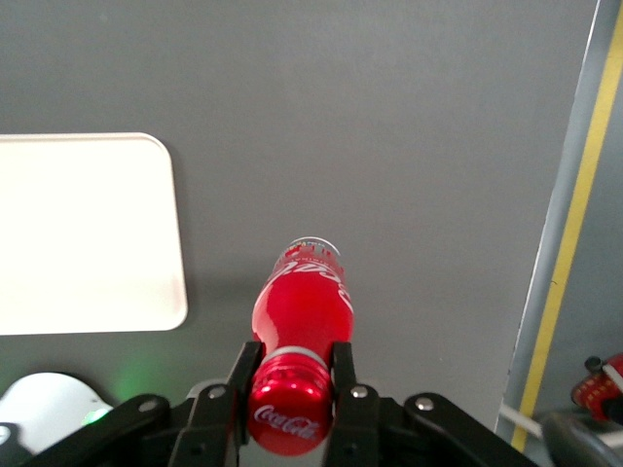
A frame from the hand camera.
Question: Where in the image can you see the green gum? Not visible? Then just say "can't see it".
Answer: can't see it

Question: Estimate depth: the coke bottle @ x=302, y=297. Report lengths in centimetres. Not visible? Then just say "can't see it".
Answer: Approximately 16.5 cm.

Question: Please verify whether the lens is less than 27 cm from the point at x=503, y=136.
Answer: No.

